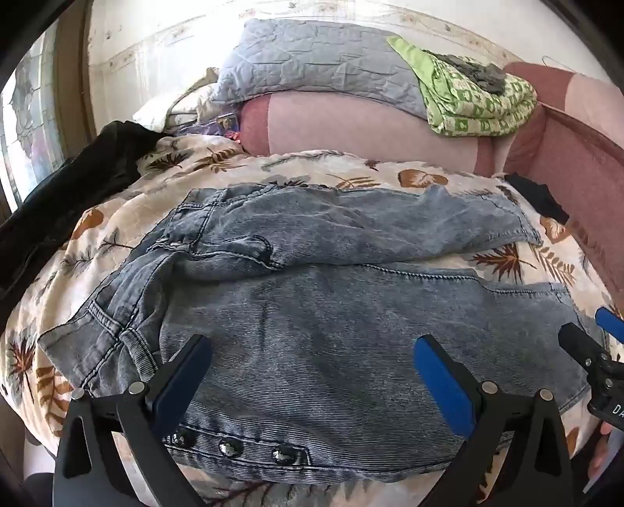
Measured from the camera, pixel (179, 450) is 0.100 m away.
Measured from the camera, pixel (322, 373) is 0.154 m away.
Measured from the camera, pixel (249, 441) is 0.111 m away.
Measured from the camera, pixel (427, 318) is 0.194 m away.
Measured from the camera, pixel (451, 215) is 0.291 m away.
